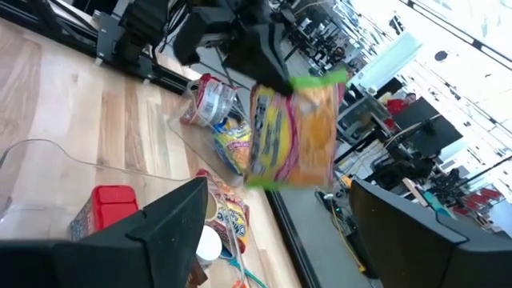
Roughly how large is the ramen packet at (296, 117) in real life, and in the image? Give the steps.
Physical size ≈ 12.2 cm
Endpoints: (291, 186), (299, 78)
Apparent size = √((299 - 291)² + (186 - 78)²) = 108 px
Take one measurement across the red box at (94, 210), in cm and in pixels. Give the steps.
Physical size ≈ 9.2 cm
Endpoints: (70, 223), (133, 190)
Apparent size = √((133 - 70)² + (223 - 190)²) = 71 px
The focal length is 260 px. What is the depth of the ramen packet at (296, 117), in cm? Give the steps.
Depth = focal length × physical size / apparent size = 260 × 12.2 / 108 = 29.4 cm
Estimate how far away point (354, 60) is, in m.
4.898
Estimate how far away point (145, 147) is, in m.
0.502
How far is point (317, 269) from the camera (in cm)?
214.2
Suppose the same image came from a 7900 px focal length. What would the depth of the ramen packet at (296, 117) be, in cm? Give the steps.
Depth = focal length × physical size / apparent size = 7900 × 12.2 / 108 = 892.4 cm
